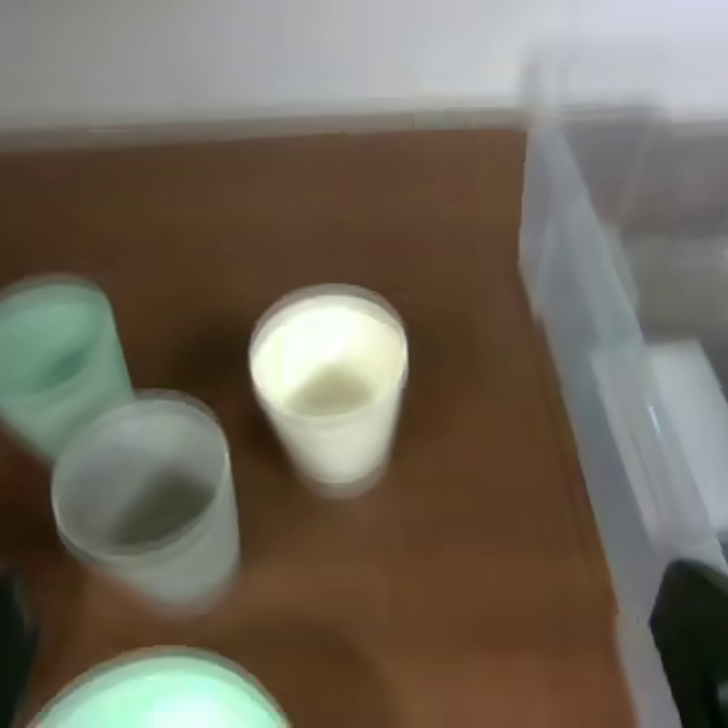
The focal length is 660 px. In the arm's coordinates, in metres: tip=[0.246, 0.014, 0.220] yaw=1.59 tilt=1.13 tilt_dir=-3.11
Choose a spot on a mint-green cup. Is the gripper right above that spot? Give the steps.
Mint-green cup: pixel (156, 694)
Where the gripper would land: below the image
Offset right in the image ≈ -0.087 m
Offset up in the image ≈ 0.029 m
Image right, in the arm's axes = (cos(yaw), sin(yaw)) = (cos(1.59), sin(1.59)) = (-0.019, 1.000)
Image up, in the arm's axes = (-sin(yaw), cos(yaw)) = (-1.000, -0.019)
Move = offset right × image right + offset up × image up = -0.087 × (-0.019, 1.000) + 0.029 × (-1.000, -0.019) = (-0.027, -0.088) m
Target = tip + move = (0.246, 0.014) + (-0.027, -0.088) = (0.219, -0.074) m
Distance to move = √((-0.027)² + (-0.088)²) = 0.092 m
Lined up (within 0.02 m)? 0.092 ≥ 0.02, so no
